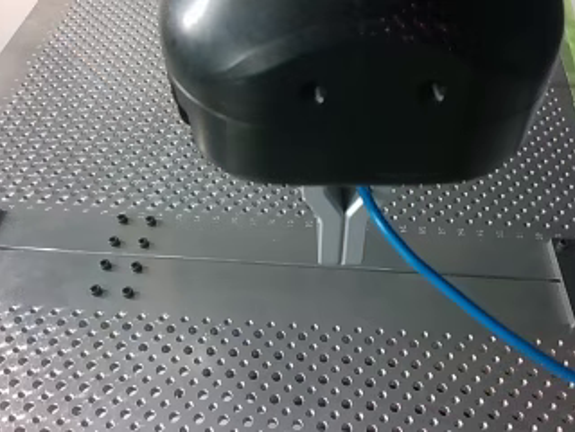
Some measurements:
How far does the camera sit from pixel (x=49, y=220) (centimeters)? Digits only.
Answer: 58.2
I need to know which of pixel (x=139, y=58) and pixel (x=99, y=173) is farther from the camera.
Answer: pixel (x=139, y=58)
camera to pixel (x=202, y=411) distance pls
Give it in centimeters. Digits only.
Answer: 44.4
